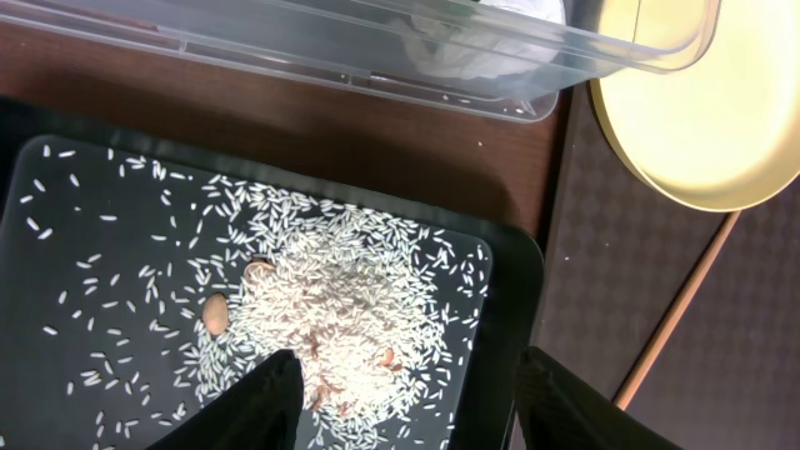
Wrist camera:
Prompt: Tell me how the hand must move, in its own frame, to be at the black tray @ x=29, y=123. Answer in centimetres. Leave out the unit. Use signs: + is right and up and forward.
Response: -16.5, 3.5, 10.9

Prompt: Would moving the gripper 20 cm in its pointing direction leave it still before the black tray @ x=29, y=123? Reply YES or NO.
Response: NO

